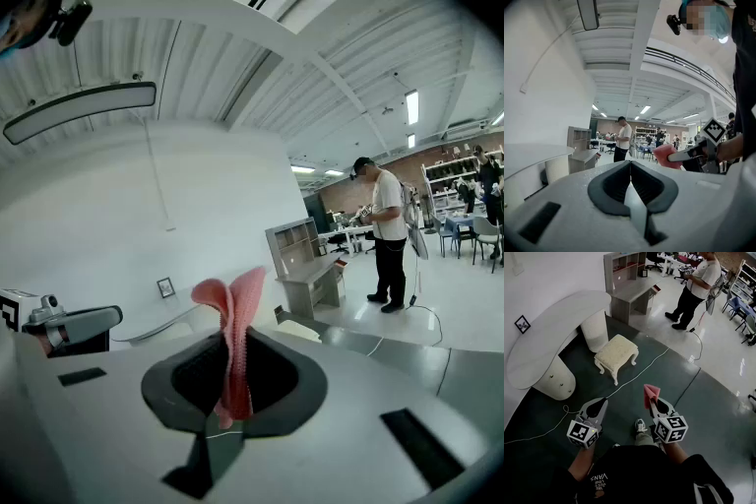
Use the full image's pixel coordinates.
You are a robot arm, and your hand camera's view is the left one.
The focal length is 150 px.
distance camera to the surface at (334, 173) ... 462.5 cm
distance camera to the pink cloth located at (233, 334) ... 9.6 cm
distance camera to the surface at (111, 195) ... 91.1 cm
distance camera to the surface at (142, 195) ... 106.6 cm
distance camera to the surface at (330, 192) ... 542.2 cm
